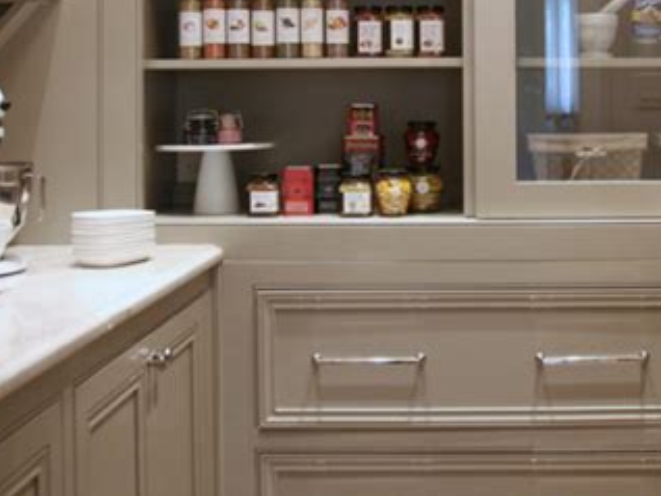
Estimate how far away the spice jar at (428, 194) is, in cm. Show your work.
Endpoints: (426, 170), (426, 215)
Real span: about 10.1 cm
Span in pixels = 215 - 170 = 45 px
Focal length: about 1080 px
Depth = focal length * real span / span in pixels = 1080 * 10.1 / 45 = 242.4 cm
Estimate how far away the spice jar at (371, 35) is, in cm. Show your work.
Endpoints: (369, 7), (369, 58)
Real span: about 11.7 cm
Span in pixels = 58 - 7 = 51 px
Depth = focal length * real span / span in pixels = 1080 * 11.7 / 51 = 247.8 cm
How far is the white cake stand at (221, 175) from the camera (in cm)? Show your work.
Endpoints: (156, 150), (272, 147)
Real span: about 26.4 cm
Span in pixels = sqrt((272 - 156)^2 + (150 - 147)^2) = 116 px
Depth = focal length * real span / span in pixels = 1080 * 26.4 / 116 = 245.8 cm
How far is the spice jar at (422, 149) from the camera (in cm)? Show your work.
Endpoints: (421, 120), (421, 170)
Real span: about 11.7 cm
Span in pixels = 170 - 120 = 50 px
Depth = focal length * real span / span in pixels = 1080 * 11.7 / 50 = 252.7 cm
